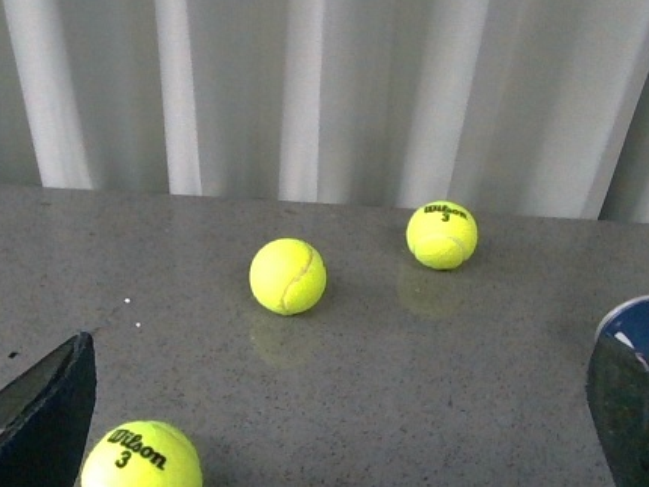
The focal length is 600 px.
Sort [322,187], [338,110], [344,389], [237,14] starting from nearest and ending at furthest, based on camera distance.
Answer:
[344,389] < [237,14] < [338,110] < [322,187]

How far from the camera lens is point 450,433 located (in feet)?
1.442

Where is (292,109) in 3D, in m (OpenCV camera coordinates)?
(-0.036, -0.148, 0.659)

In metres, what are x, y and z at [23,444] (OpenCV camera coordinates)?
(-0.038, 0.026, 0.074)

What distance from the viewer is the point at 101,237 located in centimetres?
61.7

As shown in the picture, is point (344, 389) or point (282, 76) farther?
point (282, 76)

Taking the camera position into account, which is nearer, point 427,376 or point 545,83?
point 427,376

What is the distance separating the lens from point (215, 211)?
27.03 inches

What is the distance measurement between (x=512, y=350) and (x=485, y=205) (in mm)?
265

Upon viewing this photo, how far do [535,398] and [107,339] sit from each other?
343 mm

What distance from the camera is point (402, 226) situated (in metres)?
0.695

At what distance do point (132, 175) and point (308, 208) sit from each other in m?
0.218

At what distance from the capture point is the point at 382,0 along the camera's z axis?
607 mm

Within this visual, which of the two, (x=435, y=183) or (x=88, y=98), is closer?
(x=88, y=98)

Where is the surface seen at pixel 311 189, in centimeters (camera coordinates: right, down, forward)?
(-1.6, -6.4, 70.8)

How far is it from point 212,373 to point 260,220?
24.8 cm

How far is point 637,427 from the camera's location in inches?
3.56

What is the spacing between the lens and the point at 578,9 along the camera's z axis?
0.622 metres

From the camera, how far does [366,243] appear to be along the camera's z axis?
65.8 centimetres

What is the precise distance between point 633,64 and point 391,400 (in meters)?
0.438

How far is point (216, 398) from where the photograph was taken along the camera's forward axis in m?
0.445

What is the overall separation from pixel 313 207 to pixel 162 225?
0.179 meters

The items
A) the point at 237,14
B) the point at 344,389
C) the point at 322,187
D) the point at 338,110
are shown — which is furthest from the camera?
the point at 322,187
